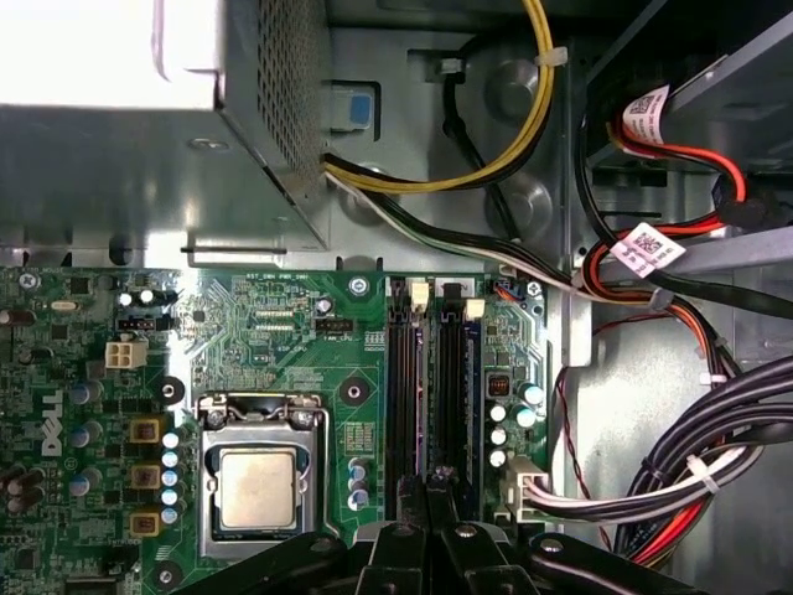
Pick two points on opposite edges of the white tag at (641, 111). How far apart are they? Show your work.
Real span ≈ 1.2 cm
Endpoints: (625, 109), (661, 114)
Apparent span = sqrt((661 - 625)^2 + (114 - 109)^2) = 36 px
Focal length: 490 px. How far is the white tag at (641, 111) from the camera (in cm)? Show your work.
Depth = focal length * real span / apparent span = 490 * 1.2 / 36 = 16.3 cm
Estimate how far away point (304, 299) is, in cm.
20.2
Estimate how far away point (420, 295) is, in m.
0.191
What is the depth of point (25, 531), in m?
0.195
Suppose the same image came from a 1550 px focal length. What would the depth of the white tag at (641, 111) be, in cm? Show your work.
Depth = focal length * real span / apparent span = 1550 * 1.2 / 36 = 51.7 cm
